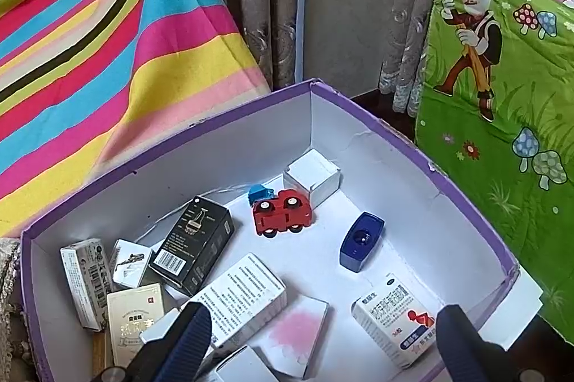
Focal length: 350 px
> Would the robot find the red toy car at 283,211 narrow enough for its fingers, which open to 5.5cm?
Yep
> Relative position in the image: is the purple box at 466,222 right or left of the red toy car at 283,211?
Right
